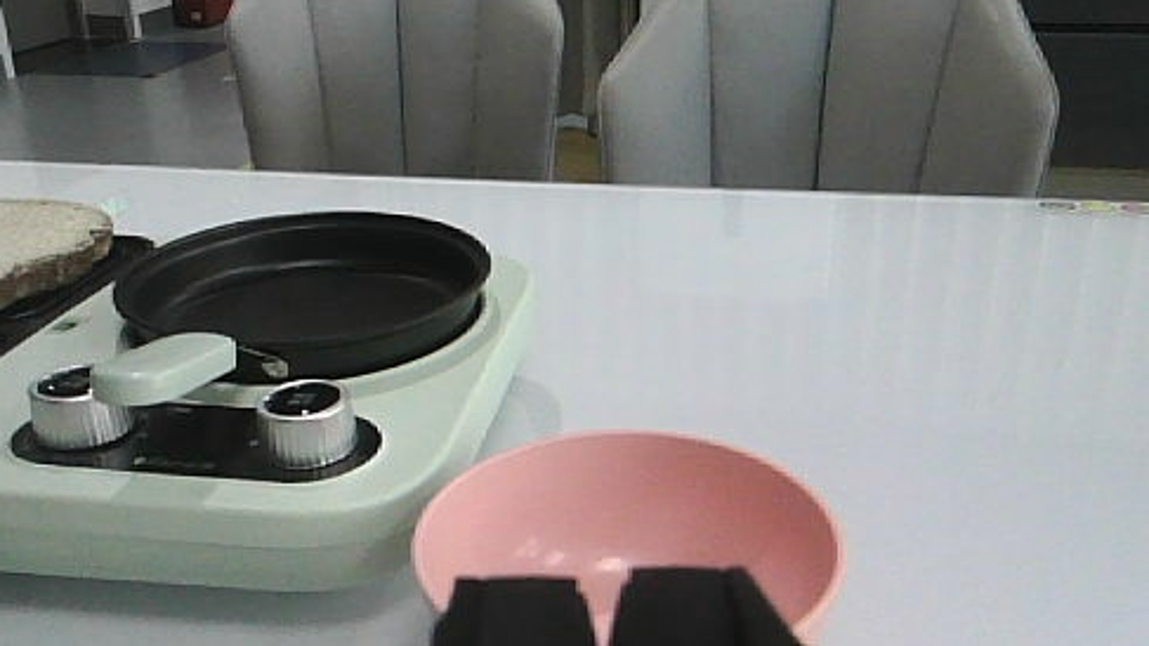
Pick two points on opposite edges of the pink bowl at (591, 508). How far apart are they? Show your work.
Real size ≈ 13.1 cm
Opposite edges: (414, 538), (838, 538)
Size in pixels = 838 - 414 = 424 px
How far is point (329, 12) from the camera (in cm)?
175.7
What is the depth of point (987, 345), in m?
0.631
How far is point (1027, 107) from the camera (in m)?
1.161
